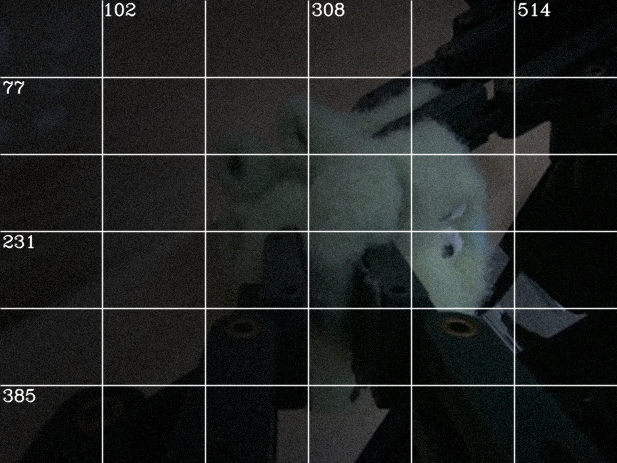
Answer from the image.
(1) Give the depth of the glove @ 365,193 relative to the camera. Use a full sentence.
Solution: In camera coordinates, the glove @ 365,193 has a depth of 0.087 m.
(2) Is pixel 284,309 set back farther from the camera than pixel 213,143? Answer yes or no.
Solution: No
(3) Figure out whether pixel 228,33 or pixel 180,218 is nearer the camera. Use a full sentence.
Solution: Checking pixel 180,218 against pixel 228,33, the one with less depth is pixel 180,218.
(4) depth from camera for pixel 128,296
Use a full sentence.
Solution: Looking through the camera, pixel 128,296 is about 0.124 m away.
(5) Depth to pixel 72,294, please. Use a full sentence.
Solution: Measured from the camera, pixel 72,294 is 0.116 m away.
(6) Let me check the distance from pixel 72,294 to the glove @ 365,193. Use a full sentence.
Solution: The 3D distance between pixel 72,294 and the glove @ 365,193 comes to 0.088 m.
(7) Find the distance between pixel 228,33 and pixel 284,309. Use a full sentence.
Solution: Going straight from pixel 228,33 to pixel 284,309 covers 0.176 m.
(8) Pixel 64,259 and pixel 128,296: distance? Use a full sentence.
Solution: The straight-line distance between pixel 64,259 and pixel 128,296 is 0.021 m.
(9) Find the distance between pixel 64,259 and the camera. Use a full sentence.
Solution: The image puts pixel 64,259 at a depth of 0.119 m.
